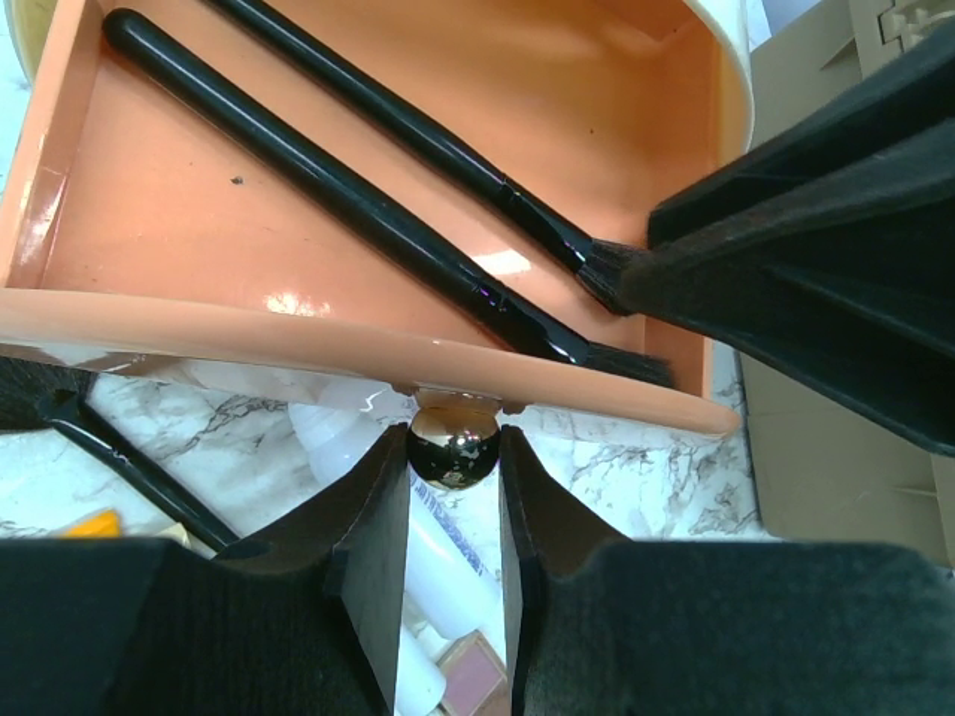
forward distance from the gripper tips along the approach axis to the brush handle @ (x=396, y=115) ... 8 centimeters
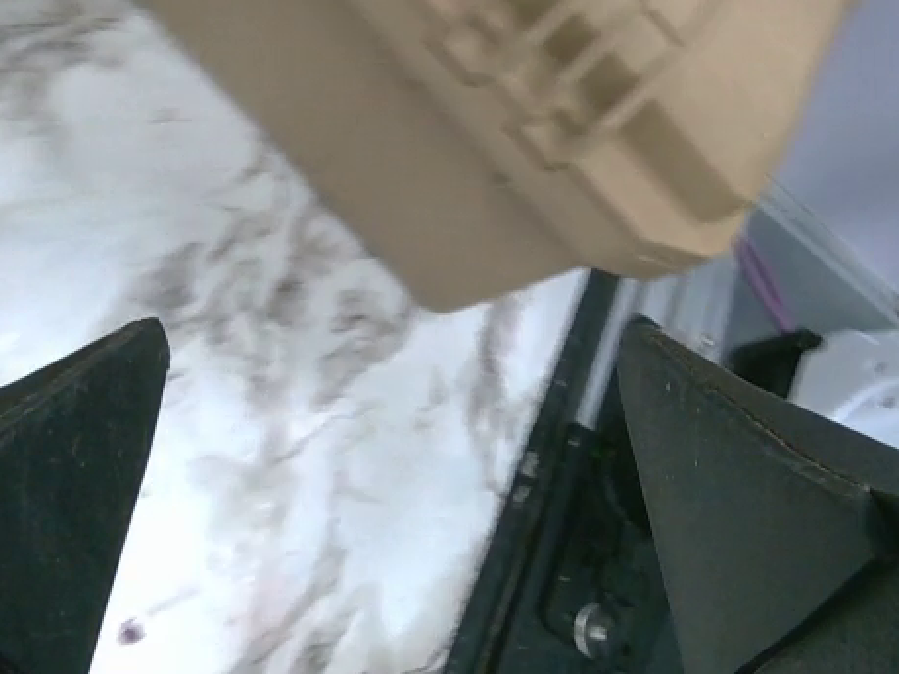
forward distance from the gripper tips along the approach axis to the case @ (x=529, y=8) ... 13 centimeters
